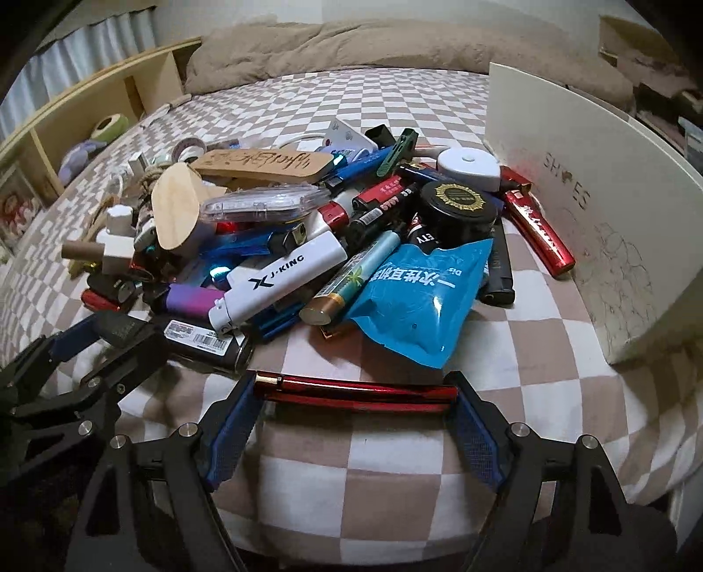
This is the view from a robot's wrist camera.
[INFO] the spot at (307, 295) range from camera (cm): 13.9
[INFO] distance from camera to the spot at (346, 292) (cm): 12.3
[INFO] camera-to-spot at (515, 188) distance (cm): 18.1
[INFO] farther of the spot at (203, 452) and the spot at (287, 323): spot at (287, 323)
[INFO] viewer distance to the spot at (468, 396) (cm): 9.2
